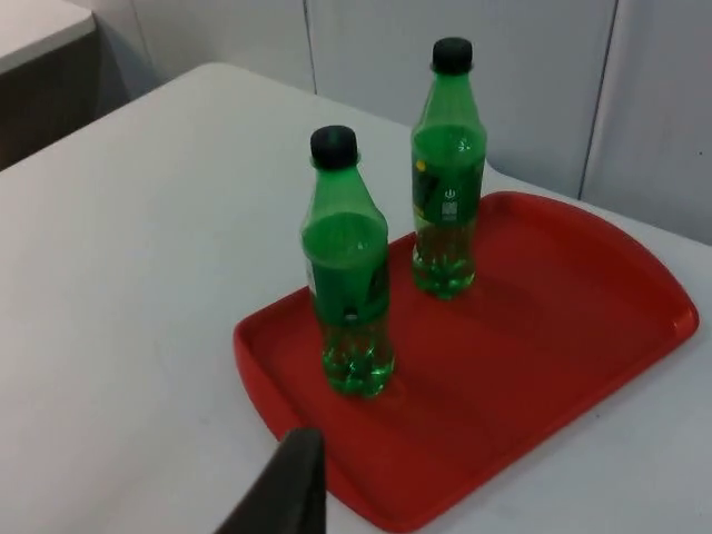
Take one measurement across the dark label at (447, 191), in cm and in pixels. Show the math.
Real size ≈ 5.6 cm
Edges: (413, 190), (480, 192)
Size in the image = sqrt((480 - 413)^2 + (192 - 190)^2) = 67 px
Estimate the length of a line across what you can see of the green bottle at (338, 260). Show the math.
Real size ≈ 5.5 cm
Edges: (307, 262), (386, 259)
Size in the image = sqrt((386 - 307)^2 + (262 - 259)^2) = 79 px
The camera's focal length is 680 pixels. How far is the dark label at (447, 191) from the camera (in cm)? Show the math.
Distance from the camera = focal length * real size / size in the image = 680 * 5.6 / 67 = 56.8 cm
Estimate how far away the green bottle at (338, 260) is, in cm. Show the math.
Distance from the camera = focal length * real size / size in the image = 680 * 5.5 / 79 = 47.3 cm
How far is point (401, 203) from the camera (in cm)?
76.4
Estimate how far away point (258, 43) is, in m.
0.974
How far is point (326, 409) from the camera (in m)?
0.566
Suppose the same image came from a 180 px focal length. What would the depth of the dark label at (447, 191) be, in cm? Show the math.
Distance from the camera = focal length * real size / size in the image = 180 * 5.6 / 67 = 15.0 cm
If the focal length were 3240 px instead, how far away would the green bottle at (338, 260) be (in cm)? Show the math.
Distance from the camera = focal length * real size / size in the image = 3240 * 5.5 / 79 = 225.6 cm
